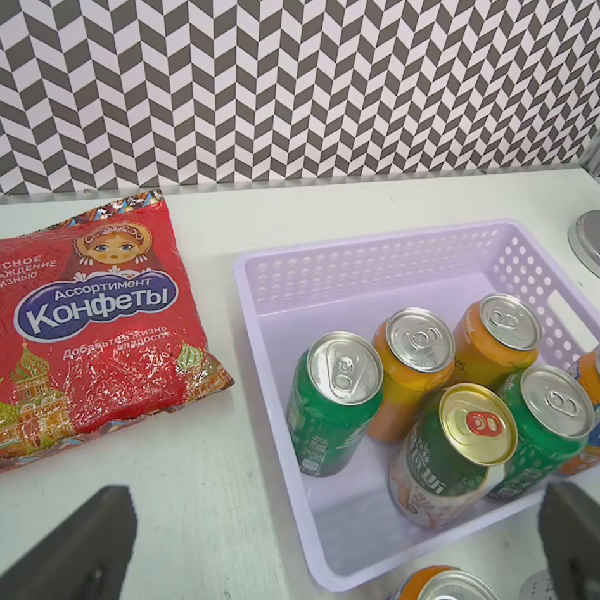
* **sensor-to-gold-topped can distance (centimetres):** 28.4
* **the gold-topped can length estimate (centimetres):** 11.7
